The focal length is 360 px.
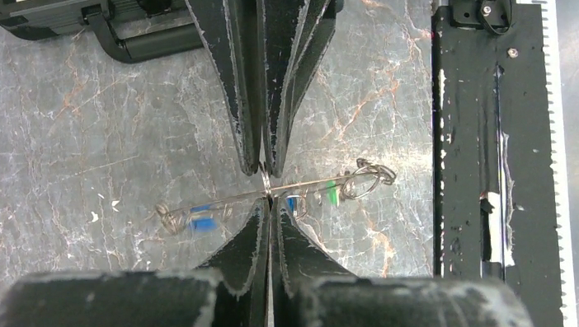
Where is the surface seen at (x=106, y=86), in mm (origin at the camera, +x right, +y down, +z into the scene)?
(-205, -87, 389)

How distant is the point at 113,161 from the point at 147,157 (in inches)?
1.46

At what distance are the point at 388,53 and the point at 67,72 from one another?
363 mm

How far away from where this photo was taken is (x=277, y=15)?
0.367ft

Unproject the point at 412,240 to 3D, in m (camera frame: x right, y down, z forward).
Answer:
(0.124, 0.077, 0.364)

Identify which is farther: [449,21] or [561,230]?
[449,21]

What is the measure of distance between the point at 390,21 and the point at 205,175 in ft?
0.882

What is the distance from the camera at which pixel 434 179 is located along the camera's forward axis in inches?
14.91

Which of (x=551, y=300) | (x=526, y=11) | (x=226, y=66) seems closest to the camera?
(x=226, y=66)

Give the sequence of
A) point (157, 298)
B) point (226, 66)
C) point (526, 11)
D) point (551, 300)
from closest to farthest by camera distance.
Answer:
point (157, 298) → point (226, 66) → point (551, 300) → point (526, 11)

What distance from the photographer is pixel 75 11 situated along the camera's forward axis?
1.155ft

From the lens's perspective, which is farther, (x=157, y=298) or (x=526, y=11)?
(x=526, y=11)

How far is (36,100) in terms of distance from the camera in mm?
386

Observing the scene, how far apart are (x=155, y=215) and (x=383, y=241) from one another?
0.772 ft

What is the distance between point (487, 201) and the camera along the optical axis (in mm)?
370

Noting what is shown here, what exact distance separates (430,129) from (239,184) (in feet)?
0.689

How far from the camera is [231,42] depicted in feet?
0.392

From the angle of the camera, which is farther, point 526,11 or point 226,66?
point 526,11

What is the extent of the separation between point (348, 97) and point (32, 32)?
348 mm

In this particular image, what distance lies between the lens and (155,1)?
14.13 inches

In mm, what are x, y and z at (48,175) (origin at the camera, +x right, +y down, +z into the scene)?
(-260, 13, 371)

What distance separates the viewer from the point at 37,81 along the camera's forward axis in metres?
0.390

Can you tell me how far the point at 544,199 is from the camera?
0.368 metres
